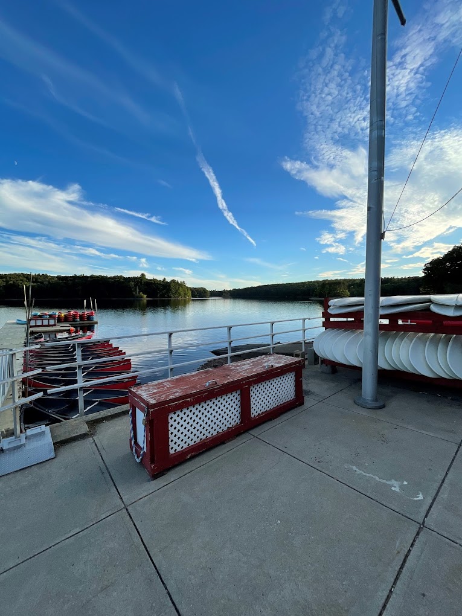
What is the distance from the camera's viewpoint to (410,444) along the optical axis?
291cm

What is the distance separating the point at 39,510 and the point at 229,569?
1.55 m

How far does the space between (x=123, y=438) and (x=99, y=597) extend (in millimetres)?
1757

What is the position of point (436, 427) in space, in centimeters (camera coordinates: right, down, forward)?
(250, 145, 328)

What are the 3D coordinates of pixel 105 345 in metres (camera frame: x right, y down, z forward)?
(-8.52, 2.53, 18.39)

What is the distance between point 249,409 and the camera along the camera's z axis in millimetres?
3250

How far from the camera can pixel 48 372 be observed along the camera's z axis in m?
12.6

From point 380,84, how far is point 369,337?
341 centimetres

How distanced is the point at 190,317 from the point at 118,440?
44.8 metres

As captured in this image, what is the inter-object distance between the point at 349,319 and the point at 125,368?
1066 cm

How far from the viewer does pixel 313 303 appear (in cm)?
7594

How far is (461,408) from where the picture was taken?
12.5ft

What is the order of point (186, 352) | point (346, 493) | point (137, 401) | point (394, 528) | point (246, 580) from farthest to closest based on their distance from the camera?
point (186, 352) > point (137, 401) > point (346, 493) > point (394, 528) > point (246, 580)

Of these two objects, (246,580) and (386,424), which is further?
(386,424)

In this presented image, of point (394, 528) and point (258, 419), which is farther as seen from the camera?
point (258, 419)

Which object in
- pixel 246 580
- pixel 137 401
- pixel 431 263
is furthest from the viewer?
pixel 431 263

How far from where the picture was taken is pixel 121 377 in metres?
3.47

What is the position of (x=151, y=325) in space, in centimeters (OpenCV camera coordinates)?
(-1082, 235, 3691)

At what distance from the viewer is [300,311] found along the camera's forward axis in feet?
156

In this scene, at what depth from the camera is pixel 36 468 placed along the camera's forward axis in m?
2.61

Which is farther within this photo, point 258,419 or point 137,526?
point 258,419

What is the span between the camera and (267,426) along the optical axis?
3.35 m

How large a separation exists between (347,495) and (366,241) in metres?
3.10
